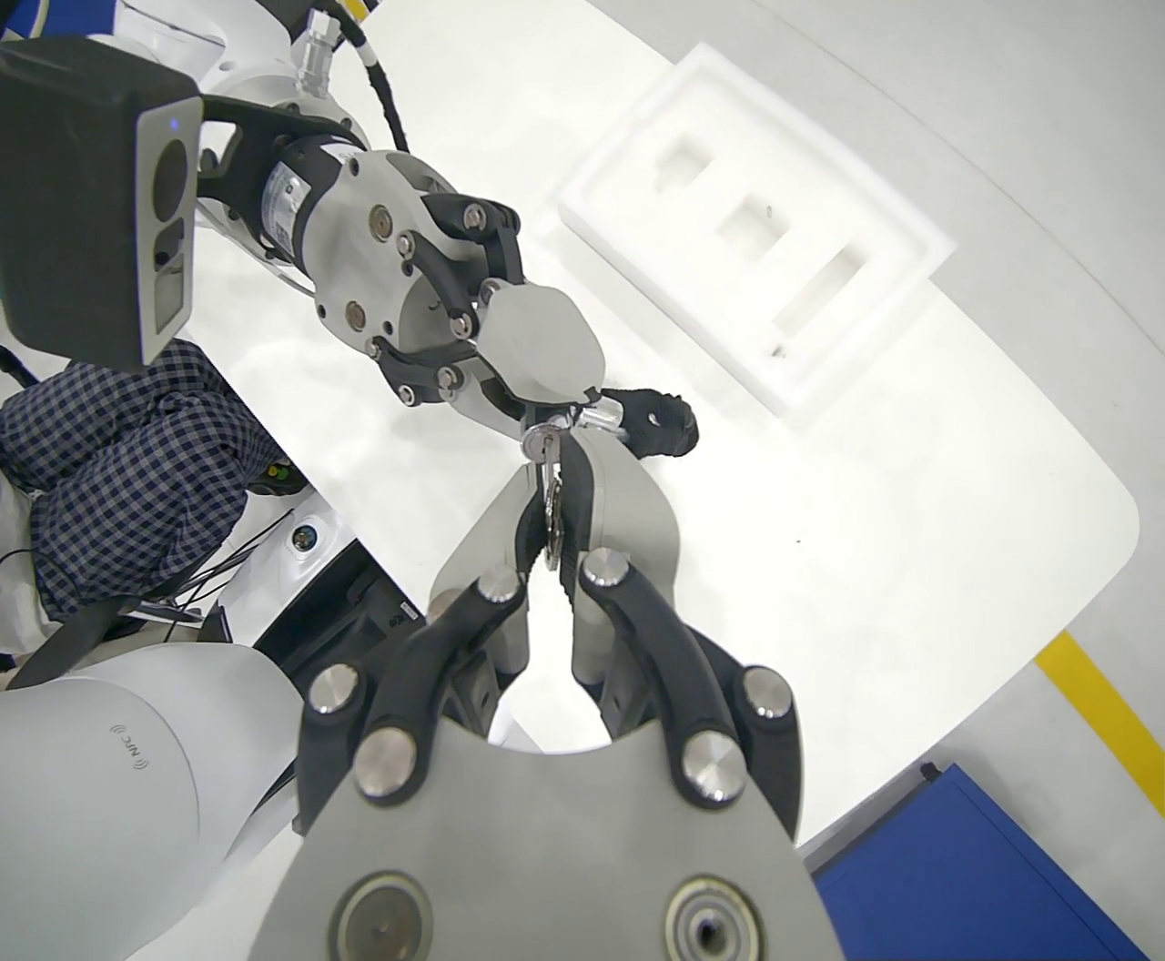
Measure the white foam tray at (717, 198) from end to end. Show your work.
Real size ≈ 31.3 cm
Edges: (626, 116), (878, 340)
Size in pixels = √((878 − 626)² + (340 − 116)²) = 337 px
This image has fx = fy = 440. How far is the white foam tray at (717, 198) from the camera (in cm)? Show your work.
Distance = focal length × real size ÷ size in pixels = 440 × 31.3 ÷ 337 = 40.9 cm
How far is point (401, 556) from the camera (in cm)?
48.5
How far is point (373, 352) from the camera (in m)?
0.173
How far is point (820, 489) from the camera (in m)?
0.411
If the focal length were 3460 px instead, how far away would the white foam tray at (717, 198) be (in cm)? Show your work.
Distance = focal length × real size ÷ size in pixels = 3460 × 31.3 ÷ 337 = 321.4 cm
